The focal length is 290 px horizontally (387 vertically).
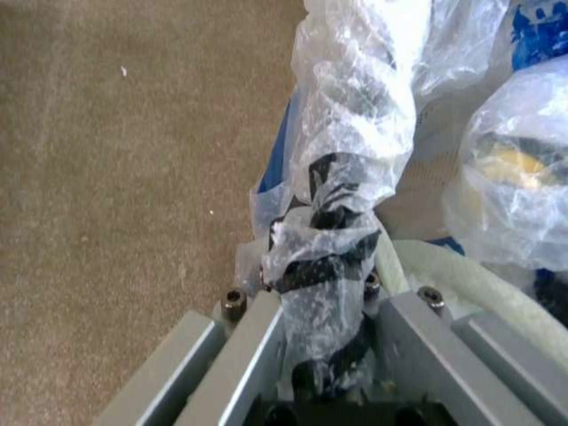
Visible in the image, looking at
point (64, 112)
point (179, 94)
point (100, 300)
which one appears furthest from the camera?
point (179, 94)

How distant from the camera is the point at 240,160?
0.44 metres

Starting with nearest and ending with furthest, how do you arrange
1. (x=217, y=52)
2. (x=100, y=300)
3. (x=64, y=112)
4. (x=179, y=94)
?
(x=100, y=300) < (x=64, y=112) < (x=179, y=94) < (x=217, y=52)

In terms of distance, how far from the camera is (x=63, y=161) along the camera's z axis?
36.9cm

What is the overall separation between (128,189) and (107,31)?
0.810ft

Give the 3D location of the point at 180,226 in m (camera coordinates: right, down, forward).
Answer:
(-0.133, 0.012, 0.377)

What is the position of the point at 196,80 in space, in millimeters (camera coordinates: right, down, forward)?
(-146, -169, 486)

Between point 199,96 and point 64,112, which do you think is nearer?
point 64,112

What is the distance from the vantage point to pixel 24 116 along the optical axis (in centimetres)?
37.9

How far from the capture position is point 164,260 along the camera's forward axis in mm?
354

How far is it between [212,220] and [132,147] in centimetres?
14.0

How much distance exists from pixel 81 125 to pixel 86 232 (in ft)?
0.42

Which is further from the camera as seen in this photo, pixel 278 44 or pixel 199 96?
pixel 278 44

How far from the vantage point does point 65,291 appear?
1.021 ft

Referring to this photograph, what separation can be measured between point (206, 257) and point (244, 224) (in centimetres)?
6.3

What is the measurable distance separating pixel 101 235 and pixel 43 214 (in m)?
0.07

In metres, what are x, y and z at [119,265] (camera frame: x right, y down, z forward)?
(-0.191, 0.046, 0.337)

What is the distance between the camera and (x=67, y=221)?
13.42 inches

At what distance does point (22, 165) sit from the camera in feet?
1.16

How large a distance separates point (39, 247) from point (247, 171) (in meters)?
0.26

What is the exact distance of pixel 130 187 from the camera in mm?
379

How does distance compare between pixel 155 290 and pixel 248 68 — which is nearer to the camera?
pixel 155 290

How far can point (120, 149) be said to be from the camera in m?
0.40
